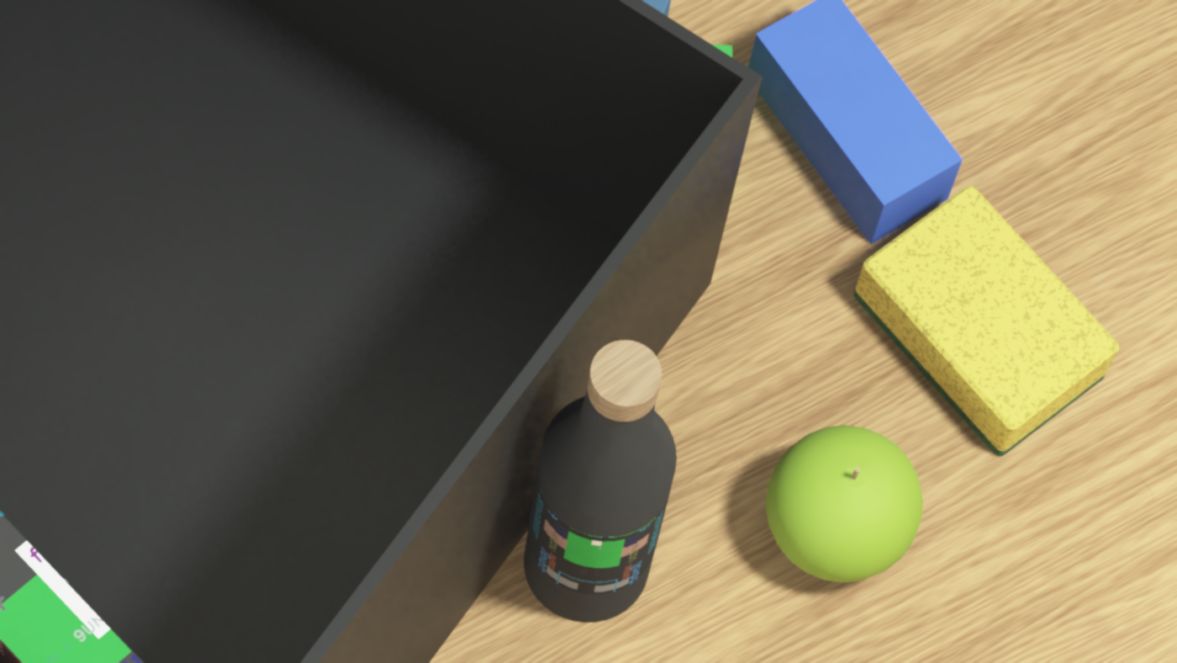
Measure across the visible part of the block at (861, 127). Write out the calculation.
Actual size: about 11.9 cm
Edge pixels: (781, 19), (924, 212)
Size in pixels = sqrt((924 - 781)^2 + (212 - 19)^2) = 240 px
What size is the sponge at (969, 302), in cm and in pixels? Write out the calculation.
Actual size: about 11.5 cm
Edge pixels: (905, 230), (1064, 408)
Size in pixels = sqrt((1064 - 905)^2 + (408 - 230)^2) = 239 px
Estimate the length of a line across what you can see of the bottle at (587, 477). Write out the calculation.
Actual size: about 5.9 cm
Edge pixels: (537, 469), (669, 492)
Size in pixels = sqrt((669 - 537)^2 + (492 - 469)^2) = 134 px
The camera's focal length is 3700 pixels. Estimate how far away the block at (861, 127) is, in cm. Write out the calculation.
Distance = focal length * actual size / size in pixels = 3700 * 11.9 / 240 = 183.5 cm
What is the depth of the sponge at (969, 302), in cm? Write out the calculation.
Distance = focal length * actual size / size in pixels = 3700 * 11.5 / 239 = 178.0 cm
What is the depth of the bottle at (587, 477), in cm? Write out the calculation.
Distance = focal length * actual size / size in pixels = 3700 * 5.9 / 134 = 162.9 cm
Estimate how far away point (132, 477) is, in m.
1.754
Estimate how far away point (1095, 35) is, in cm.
189.1
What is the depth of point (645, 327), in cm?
172.5
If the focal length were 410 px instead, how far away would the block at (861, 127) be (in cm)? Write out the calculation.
Distance = focal length * actual size / size in pixels = 410 * 11.9 / 240 = 20.3 cm
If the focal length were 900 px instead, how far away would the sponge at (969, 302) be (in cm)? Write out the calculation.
Distance = focal length * actual size / size in pixels = 900 * 11.5 / 239 = 43.3 cm
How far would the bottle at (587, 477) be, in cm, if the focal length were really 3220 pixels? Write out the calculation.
Distance = focal length * actual size / size in pixels = 3220 * 5.9 / 134 = 141.8 cm
